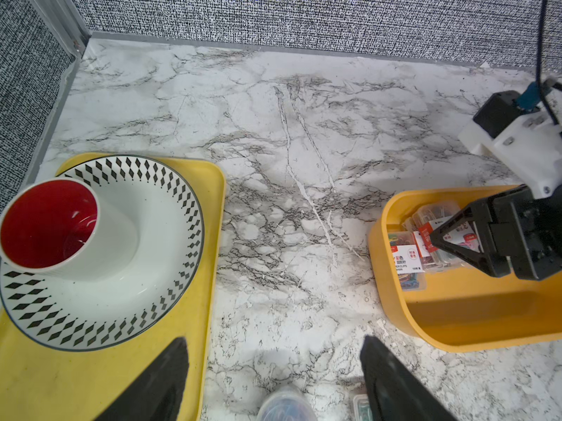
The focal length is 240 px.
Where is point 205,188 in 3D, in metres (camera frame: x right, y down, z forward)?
(-0.103, -0.027, 0.318)

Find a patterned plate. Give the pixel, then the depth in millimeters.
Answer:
(146, 292), 257 millimeters

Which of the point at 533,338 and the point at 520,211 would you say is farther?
the point at 533,338

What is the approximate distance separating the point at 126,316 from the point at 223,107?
0.299 metres

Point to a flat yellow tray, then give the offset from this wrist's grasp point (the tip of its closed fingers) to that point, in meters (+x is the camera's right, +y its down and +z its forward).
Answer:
[72,375], offset (-0.208, 0.106, 0.134)

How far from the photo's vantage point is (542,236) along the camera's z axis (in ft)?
0.624

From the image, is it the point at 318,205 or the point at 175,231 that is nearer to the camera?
the point at 175,231

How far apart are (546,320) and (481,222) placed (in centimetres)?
19.1

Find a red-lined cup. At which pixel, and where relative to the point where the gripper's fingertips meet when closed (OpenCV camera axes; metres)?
(48, 226), offset (-0.227, -0.037, 0.130)

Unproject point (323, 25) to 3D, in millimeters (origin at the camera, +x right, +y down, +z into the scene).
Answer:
(77, -318, 441)

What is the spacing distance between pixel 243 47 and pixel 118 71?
0.212 metres

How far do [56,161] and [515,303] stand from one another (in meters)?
0.631

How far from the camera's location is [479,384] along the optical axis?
278 mm

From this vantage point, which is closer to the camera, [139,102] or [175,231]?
[175,231]

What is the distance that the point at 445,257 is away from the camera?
279mm

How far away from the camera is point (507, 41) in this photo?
1.577ft

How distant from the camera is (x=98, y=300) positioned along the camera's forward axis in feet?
0.812

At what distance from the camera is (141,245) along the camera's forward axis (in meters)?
0.273

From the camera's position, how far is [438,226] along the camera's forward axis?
28.4 cm

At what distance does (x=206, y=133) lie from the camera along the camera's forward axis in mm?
353
